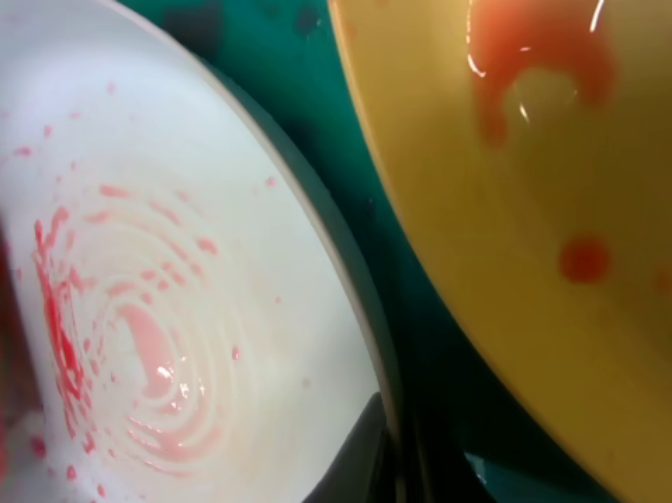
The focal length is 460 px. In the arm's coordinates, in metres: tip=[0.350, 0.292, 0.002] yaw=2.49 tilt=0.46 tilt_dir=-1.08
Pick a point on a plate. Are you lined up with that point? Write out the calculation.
Plate: at (608, 138)
Spot straight below the gripper: (405, 409)
Gap right in the picture: about 0.033 m
Gap up in the picture: about 0.057 m
Picture right, in the arm's axes = (cos(yaw), sin(yaw)) = (cos(2.49), sin(2.49)) = (-0.795, 0.606)
Picture up, in the arm's axes = (-sin(yaw), cos(yaw)) = (-0.606, -0.795)
Move = gap right * picture right + gap up * picture up = 0.033 * (-0.795, 0.606) + 0.057 * (-0.606, -0.795) = (-0.061, -0.025) m
Target = tip + move = (0.350, 0.292) + (-0.061, -0.025) = (0.289, 0.267) m
Distance to move = sqrt((-0.061)^2 + (-0.025)^2) = 0.066 m
Lined up (within 0.02 m)? 0.066 >= 0.02, so no
